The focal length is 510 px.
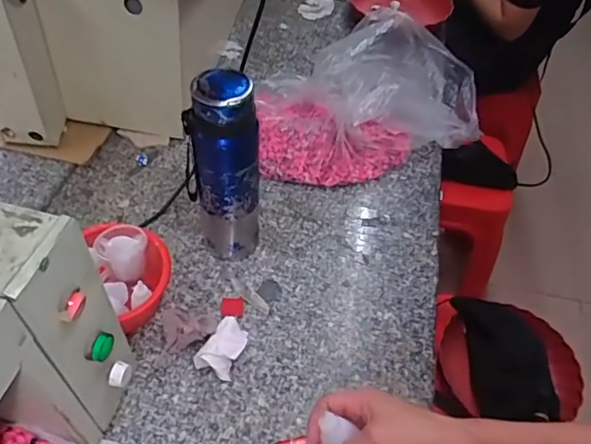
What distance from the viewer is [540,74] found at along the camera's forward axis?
1.53 meters

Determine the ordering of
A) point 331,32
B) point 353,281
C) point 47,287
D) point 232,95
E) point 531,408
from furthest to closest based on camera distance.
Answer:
point 331,32
point 531,408
point 353,281
point 232,95
point 47,287

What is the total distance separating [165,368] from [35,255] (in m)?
0.29

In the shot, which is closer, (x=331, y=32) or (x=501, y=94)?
(x=331, y=32)

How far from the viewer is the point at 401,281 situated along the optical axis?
0.73 meters

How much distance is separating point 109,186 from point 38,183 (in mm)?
109

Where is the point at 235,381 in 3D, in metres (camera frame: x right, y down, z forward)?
(-0.074, 0.197, 0.622)

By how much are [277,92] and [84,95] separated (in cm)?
34.0

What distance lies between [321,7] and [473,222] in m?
0.63

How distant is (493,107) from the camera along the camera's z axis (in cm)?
162.4

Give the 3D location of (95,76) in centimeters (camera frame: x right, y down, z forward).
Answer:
(-32.3, -23.5, 83.2)

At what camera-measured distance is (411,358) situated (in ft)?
2.15

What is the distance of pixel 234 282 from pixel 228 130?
0.24 metres

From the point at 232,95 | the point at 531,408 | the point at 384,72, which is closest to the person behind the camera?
the point at 232,95

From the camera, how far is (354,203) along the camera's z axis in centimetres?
82.8

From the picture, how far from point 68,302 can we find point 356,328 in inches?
15.00

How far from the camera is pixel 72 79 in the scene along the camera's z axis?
0.83 m

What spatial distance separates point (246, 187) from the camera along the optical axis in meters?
0.64

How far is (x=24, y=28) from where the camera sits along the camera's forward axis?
0.71 meters

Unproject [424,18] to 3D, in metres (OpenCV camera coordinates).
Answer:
(0.315, -0.494, 1.242)

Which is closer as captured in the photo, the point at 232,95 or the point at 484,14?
the point at 232,95

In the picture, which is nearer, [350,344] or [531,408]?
[350,344]

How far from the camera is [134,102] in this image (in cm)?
87.3
